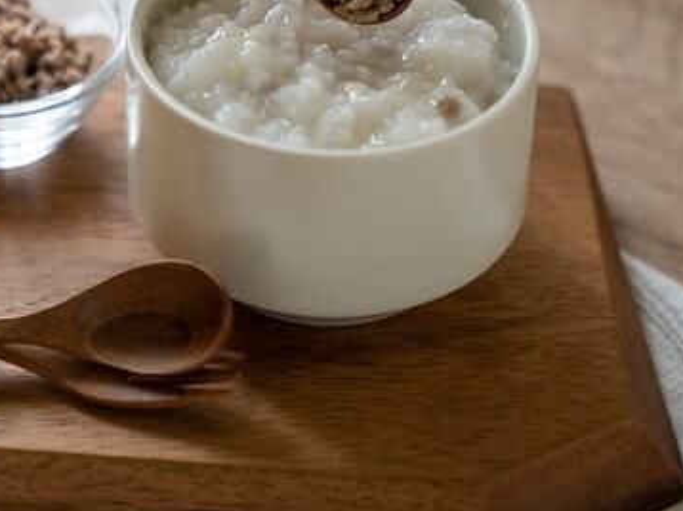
Operator: Give an estimate of the overall length of the rice porridge @ (327, 65). [cm] Number only.
Robot: 9.0
